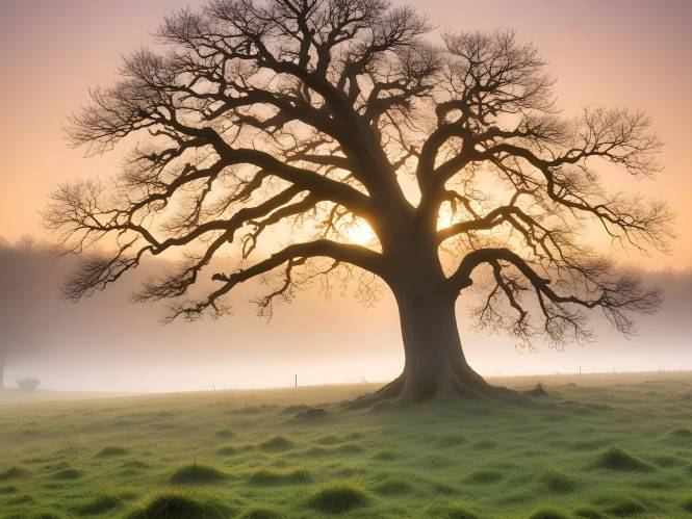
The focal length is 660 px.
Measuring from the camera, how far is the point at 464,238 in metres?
29.6

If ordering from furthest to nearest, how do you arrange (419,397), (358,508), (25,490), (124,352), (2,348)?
(124,352)
(2,348)
(419,397)
(25,490)
(358,508)

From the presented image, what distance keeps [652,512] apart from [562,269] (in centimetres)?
1695

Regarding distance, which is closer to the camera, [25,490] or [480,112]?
[25,490]

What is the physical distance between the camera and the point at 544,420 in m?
19.3

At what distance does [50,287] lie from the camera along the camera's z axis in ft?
214

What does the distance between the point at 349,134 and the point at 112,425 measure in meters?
13.8

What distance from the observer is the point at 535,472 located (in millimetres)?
12433

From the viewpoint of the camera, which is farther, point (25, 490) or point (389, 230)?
point (389, 230)

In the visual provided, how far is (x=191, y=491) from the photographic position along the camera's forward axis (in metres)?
10.8

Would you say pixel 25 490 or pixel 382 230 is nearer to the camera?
pixel 25 490

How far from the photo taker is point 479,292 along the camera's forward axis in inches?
1171

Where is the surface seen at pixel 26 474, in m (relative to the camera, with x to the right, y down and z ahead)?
(-7.35, 4.96, 15.13)

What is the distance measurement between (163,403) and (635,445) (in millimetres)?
23326

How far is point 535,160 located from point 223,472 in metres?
16.6

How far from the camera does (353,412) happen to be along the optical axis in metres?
22.7

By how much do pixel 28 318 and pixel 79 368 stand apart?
1067 cm

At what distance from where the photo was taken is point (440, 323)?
24.3 m

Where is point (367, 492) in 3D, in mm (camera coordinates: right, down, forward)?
(380, 4045, 11415)

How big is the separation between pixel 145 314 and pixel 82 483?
66.5 metres

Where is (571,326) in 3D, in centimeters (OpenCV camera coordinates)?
(884, 261, 2576)

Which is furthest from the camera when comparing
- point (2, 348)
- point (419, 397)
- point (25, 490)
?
point (2, 348)

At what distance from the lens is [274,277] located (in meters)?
27.6
